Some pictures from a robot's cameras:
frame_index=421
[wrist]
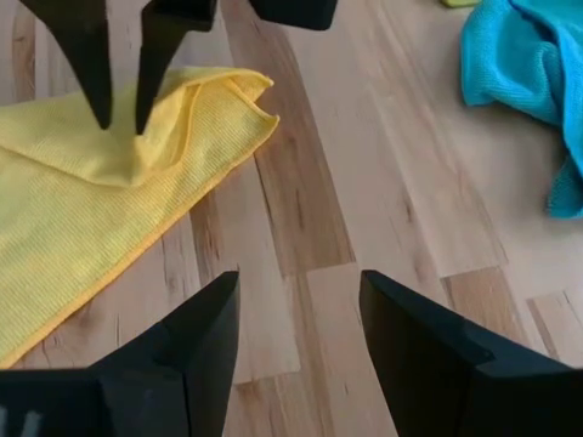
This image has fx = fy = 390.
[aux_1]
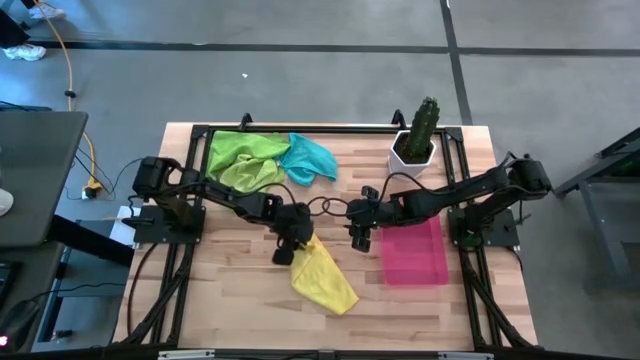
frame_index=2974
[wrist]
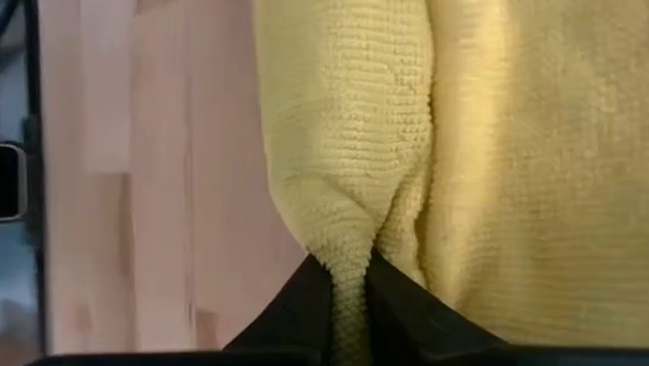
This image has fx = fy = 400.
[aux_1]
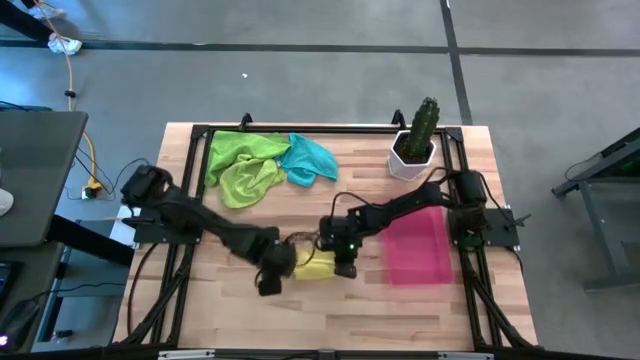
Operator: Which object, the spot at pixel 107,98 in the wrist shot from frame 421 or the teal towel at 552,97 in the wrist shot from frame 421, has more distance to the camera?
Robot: The teal towel at 552,97 in the wrist shot from frame 421
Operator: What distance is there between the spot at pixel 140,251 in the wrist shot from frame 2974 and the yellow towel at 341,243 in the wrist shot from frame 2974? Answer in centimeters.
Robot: 12.4 centimeters
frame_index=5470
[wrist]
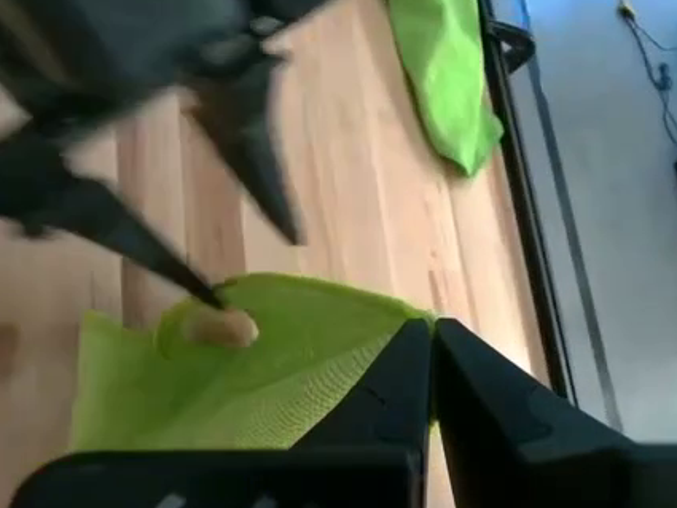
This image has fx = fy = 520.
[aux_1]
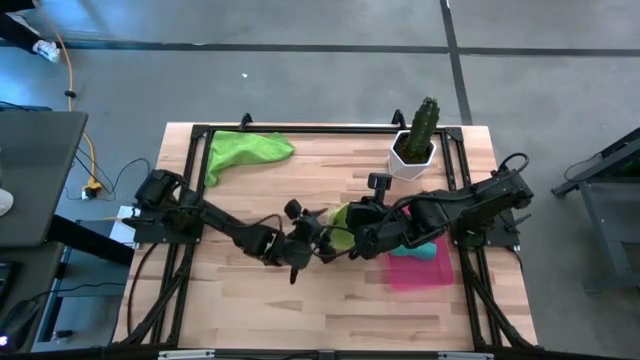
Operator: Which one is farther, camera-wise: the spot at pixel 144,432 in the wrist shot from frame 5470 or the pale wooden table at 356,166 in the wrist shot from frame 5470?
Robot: The pale wooden table at 356,166 in the wrist shot from frame 5470
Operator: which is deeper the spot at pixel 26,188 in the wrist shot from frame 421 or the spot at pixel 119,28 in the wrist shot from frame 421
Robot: The spot at pixel 119,28 in the wrist shot from frame 421
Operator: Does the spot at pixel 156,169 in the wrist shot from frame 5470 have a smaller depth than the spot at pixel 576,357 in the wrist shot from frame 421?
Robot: No
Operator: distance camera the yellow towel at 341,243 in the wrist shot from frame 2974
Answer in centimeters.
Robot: 9.1 centimeters
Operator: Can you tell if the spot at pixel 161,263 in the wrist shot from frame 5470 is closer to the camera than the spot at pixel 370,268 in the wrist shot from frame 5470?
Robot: Yes
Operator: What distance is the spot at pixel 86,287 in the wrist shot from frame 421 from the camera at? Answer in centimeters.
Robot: 20.2 centimeters
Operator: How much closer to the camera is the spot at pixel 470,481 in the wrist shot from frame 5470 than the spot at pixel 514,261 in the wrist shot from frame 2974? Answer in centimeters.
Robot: 2.0 centimeters
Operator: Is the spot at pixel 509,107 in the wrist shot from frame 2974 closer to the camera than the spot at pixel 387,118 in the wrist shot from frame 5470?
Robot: Yes
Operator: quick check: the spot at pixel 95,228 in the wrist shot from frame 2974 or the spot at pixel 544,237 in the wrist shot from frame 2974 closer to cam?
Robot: The spot at pixel 544,237 in the wrist shot from frame 2974
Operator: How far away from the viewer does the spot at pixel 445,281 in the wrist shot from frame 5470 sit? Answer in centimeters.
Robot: 50.9 centimeters
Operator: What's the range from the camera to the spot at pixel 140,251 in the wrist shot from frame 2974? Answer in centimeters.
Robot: 17.7 centimeters
